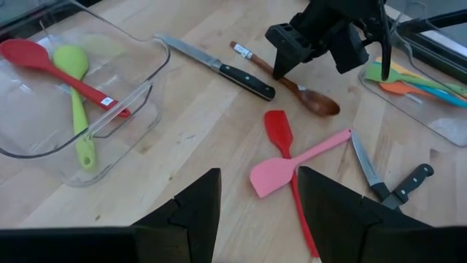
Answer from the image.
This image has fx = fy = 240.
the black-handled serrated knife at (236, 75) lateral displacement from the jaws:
left by 1.0 cm
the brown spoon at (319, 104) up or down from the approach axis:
down
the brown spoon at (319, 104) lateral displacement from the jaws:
right by 12.7 cm
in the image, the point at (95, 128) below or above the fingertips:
above
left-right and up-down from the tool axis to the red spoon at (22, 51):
left by 29.1 cm, up by 5.2 cm
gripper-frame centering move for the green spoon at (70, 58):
left by 23.9 cm, up by 4.4 cm
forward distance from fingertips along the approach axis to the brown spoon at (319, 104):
28.3 cm
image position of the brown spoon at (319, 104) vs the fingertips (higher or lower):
higher
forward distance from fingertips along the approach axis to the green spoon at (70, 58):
24.1 cm
